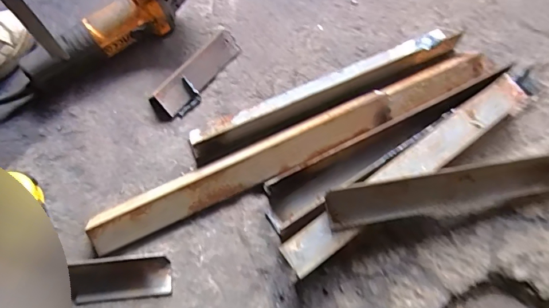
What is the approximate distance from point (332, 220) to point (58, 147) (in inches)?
14.99

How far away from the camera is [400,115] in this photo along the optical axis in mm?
517

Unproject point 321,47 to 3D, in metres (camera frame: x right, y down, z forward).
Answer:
(0.069, -0.155, 0.606)

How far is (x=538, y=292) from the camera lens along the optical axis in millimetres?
455

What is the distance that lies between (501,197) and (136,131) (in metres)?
0.47

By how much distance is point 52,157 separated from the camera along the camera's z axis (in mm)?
557

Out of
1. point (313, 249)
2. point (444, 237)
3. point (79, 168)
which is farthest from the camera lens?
point (79, 168)

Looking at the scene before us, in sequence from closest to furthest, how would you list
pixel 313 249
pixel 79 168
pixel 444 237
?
pixel 313 249, pixel 444 237, pixel 79 168

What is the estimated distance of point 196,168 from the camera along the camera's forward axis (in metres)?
0.53

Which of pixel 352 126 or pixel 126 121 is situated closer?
pixel 352 126

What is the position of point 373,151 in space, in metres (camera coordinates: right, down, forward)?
(0.118, -0.003, 0.494)

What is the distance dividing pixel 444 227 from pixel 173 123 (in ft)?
1.21

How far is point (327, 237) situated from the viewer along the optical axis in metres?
0.44

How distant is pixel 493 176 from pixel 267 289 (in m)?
0.29

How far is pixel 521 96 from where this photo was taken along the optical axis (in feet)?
1.70

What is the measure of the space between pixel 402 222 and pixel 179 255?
26.6 centimetres

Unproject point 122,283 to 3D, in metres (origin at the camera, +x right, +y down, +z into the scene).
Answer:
(-0.169, 0.145, 0.466)

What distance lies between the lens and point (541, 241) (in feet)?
1.56

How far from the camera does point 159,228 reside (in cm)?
49.3

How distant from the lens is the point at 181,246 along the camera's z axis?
19.43 inches

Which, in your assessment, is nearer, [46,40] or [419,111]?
[46,40]

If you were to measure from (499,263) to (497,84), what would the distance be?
8.53 inches

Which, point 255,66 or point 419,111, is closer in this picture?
point 419,111
